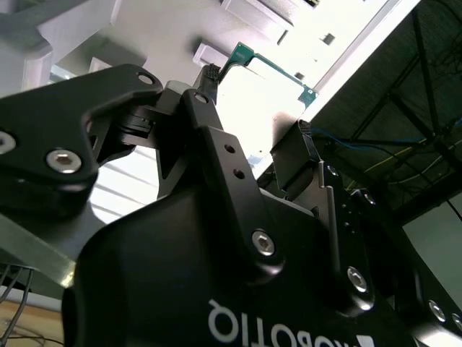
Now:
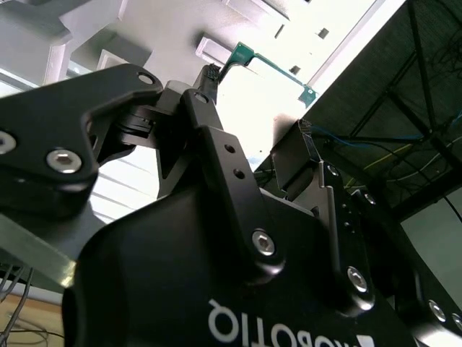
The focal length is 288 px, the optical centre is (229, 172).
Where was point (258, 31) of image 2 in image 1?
[260, 37]
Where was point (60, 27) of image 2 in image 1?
[37, 39]
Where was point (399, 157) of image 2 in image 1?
[400, 160]
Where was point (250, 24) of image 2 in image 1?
[250, 29]
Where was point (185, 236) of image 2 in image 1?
on the gripper
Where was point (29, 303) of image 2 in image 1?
[27, 309]
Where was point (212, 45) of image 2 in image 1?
[210, 51]
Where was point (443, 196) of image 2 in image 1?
[446, 199]
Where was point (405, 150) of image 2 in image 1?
[406, 152]
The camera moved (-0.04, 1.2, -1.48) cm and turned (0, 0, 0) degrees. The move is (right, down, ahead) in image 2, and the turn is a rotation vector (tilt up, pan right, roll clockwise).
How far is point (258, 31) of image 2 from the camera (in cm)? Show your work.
Match in image 1: (260, 37)
Lens distortion: small
Corrected for the turn = (260, 37) rotated by (0, 0, 0) degrees = (260, 37)
Disparity in y = 37 − 31 = 6 px, too small to triangulate
Depth ≈ 24.4 cm
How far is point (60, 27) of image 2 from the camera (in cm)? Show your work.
Match in image 1: (37, 39)
Lens distortion: small
Corrected for the turn = (37, 39) rotated by (0, 0, 0) degrees = (37, 39)
Disparity in x = 37 − 60 = -23 px
Pixels from centre = 37 − 229 = -192 px
Depth = (focal length × move right − pixels from centre × move ahead) / disparity = (288 × (-0.04) − (-192) × (-1.48)) / (-23) = (-11.52 − 284.16) / (-23) = -295.68 / (-23) = 12.9 cm
